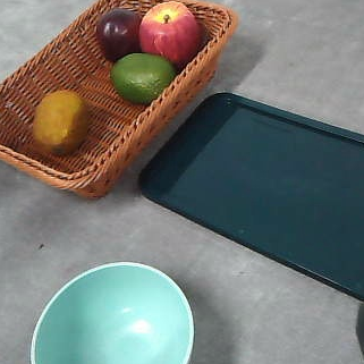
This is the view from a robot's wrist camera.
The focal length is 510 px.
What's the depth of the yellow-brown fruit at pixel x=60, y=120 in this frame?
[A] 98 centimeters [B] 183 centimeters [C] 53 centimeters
[C] 53 centimeters
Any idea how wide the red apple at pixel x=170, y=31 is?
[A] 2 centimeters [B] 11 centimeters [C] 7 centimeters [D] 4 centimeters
[C] 7 centimeters
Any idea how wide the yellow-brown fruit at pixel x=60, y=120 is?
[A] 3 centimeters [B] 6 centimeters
[B] 6 centimeters
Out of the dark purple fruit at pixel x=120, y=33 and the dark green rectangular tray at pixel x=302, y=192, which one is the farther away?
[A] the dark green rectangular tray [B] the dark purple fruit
[B] the dark purple fruit
